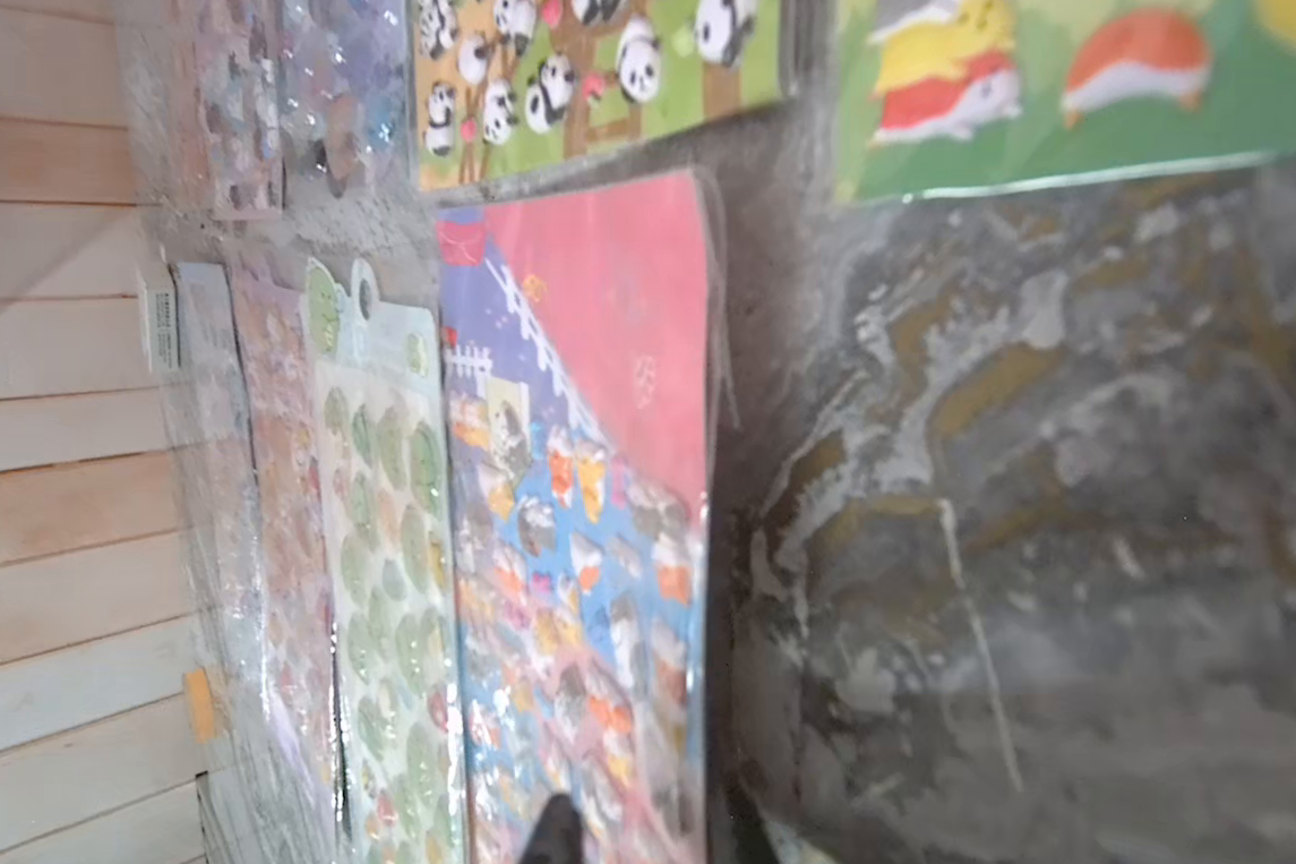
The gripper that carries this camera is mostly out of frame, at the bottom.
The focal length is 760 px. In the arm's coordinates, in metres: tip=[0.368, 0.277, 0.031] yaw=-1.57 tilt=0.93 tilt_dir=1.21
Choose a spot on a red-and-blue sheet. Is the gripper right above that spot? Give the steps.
Red-and-blue sheet: pixel (585, 393)
Spot straight below the gripper: (718, 802)
Offset right in the picture: about -0.033 m
Offset up in the picture: about 0.047 m
Picture right, in the arm's axes = (cos(yaw), sin(yaw)) = (cos(-1.57), sin(-1.57)) = (0.001, -1.000)
Picture up, in the arm's axes = (-sin(yaw), cos(yaw)) = (1.000, 0.001)
Move = offset right * picture right + offset up * picture up = -0.033 * (0.001, -1.000) + 0.047 * (1.000, 0.001) = (0.047, 0.033) m
New position = tip + move = (0.368, 0.277) + (0.047, 0.033) = (0.415, 0.310) m
Distance to move = sqrt(0.047^2 + 0.033^2) = 0.057 m
Lined up (within 0.02 m)? 0.057 >= 0.02, so no
